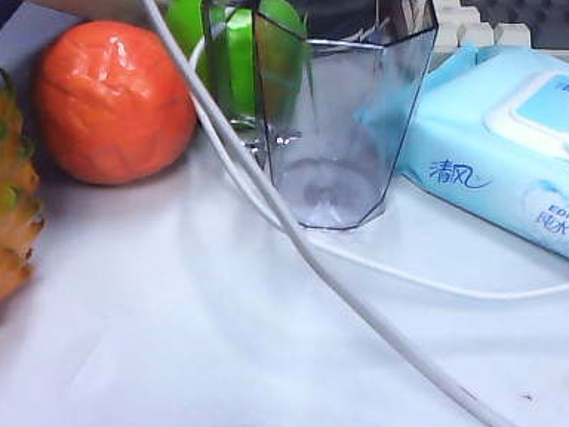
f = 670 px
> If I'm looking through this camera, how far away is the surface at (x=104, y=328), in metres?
Looks like 0.279 metres.
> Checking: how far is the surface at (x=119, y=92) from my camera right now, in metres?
The depth is 0.302 metres.
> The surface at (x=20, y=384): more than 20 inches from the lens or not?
No
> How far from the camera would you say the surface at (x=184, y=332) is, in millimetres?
278 millimetres, roughly.
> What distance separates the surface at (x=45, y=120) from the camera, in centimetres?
That's 31.5 centimetres.
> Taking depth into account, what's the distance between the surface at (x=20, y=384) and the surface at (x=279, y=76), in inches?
Looks like 6.0 inches.
